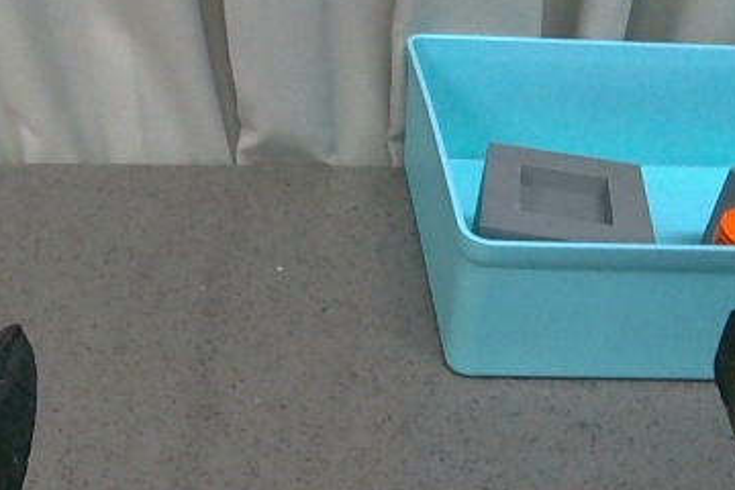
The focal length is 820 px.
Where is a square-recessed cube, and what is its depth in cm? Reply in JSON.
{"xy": [542, 194], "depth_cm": 47.2}
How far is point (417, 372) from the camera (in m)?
0.45
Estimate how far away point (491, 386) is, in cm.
44.7
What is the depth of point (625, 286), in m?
0.40
